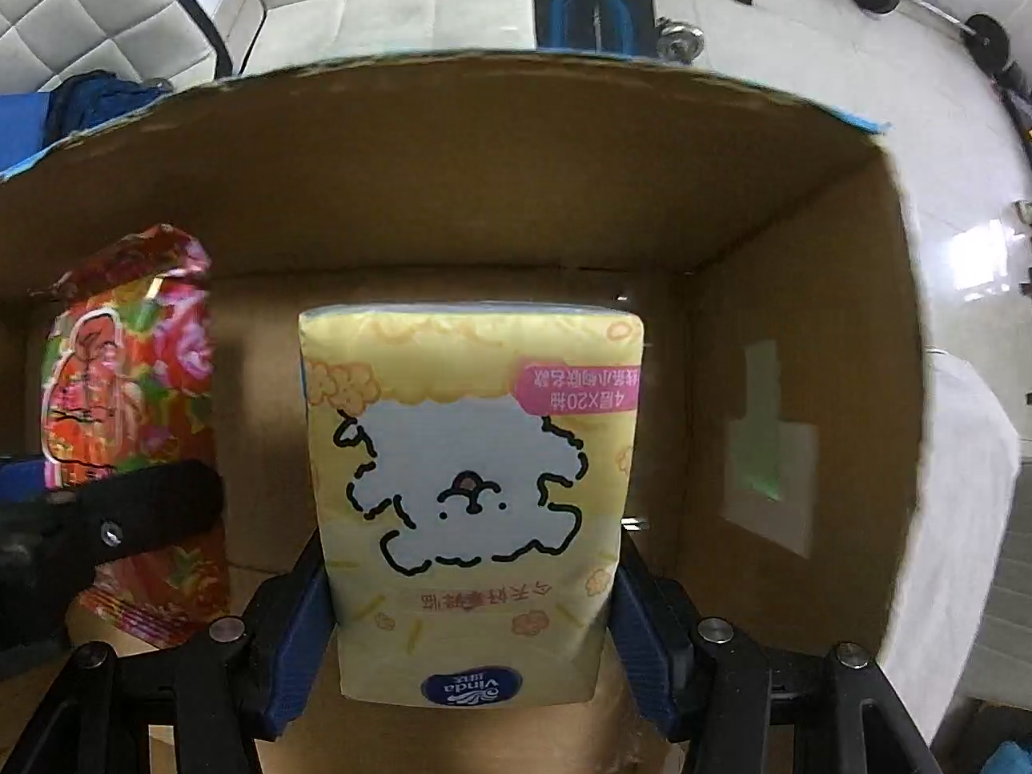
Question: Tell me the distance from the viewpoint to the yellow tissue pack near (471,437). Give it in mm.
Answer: 86 millimetres.

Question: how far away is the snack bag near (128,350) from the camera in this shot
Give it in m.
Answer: 0.097 metres.

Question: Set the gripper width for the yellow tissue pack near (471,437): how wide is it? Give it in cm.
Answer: 5.8 centimetres.

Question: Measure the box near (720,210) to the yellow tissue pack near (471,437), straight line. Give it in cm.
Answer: 7.7 centimetres.

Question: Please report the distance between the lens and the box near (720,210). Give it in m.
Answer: 0.097 metres.

